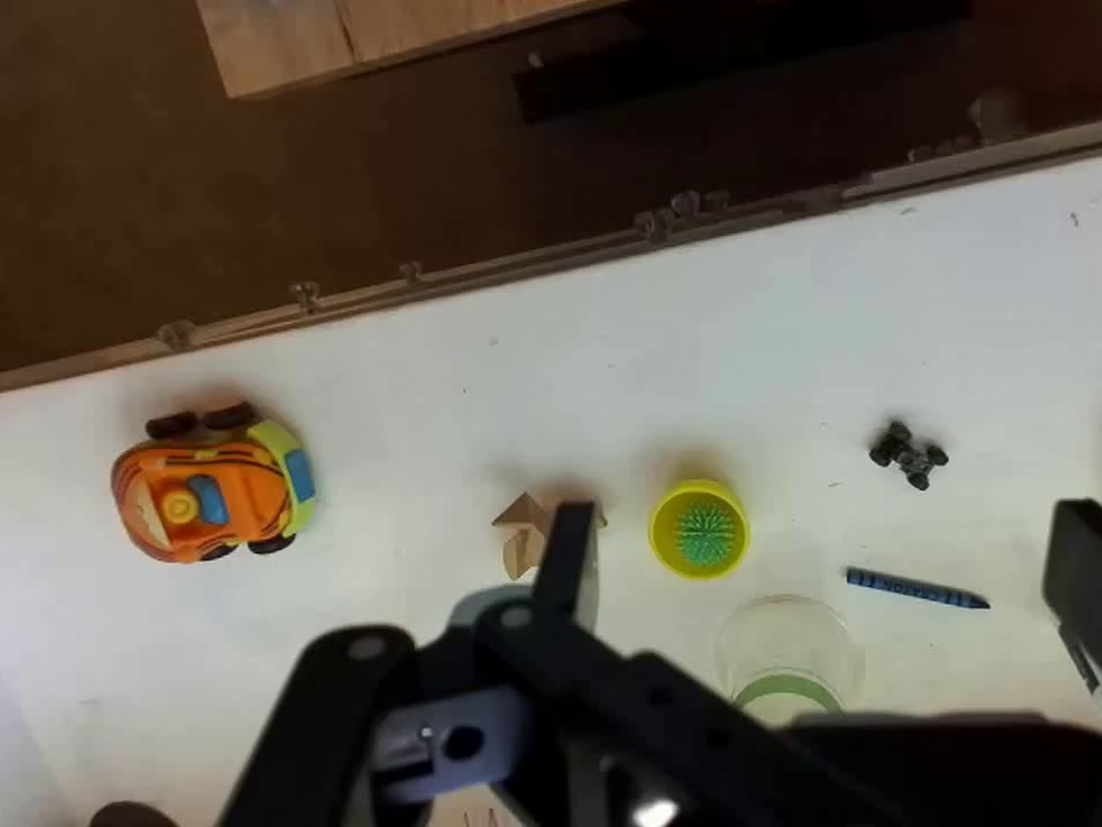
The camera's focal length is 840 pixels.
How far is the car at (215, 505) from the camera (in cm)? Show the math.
Actual span ≈ 9.1 cm
Edges: (201, 416), (224, 555)
Span in pixels = √((224 - 201)² + (555 - 416)²) = 141 px
Depth = focal length × actual span / span in pixels = 840 × 9.1 / 141 = 54.2 cm
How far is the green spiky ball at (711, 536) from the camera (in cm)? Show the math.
Actual span ≈ 3.4 cm
Edges: (676, 536), (735, 536)
Span in pixels = 735 - 676 = 59 px
Depth = focal length × actual span / span in pixels = 840 × 3.4 / 59 = 48.4 cm
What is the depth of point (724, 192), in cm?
119.5
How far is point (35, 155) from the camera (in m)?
1.36
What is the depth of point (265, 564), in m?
0.58
